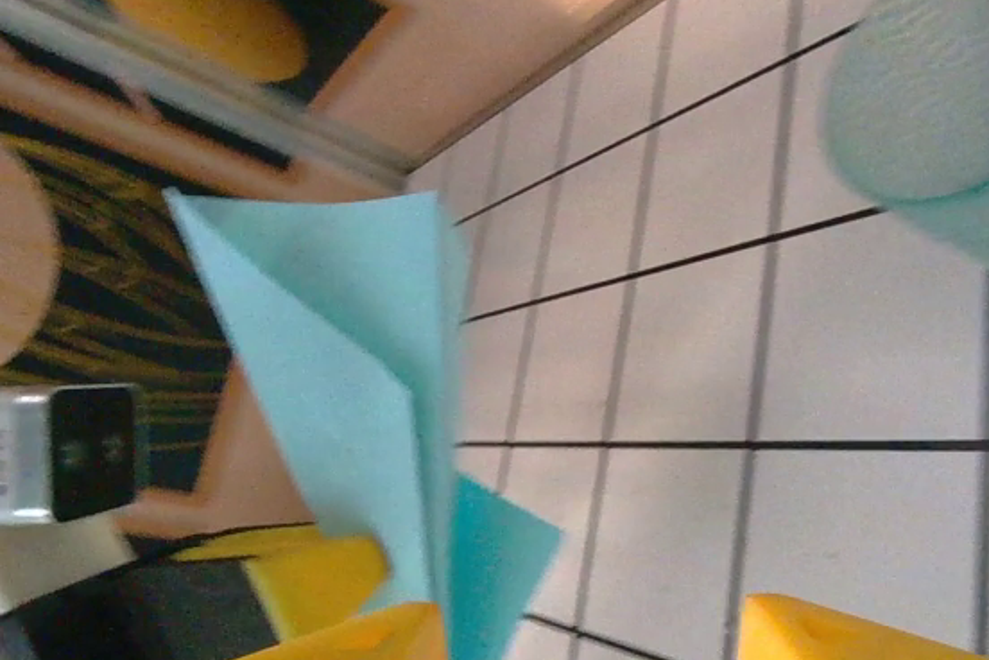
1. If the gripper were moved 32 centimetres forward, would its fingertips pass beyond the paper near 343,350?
yep
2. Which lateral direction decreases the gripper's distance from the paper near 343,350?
left
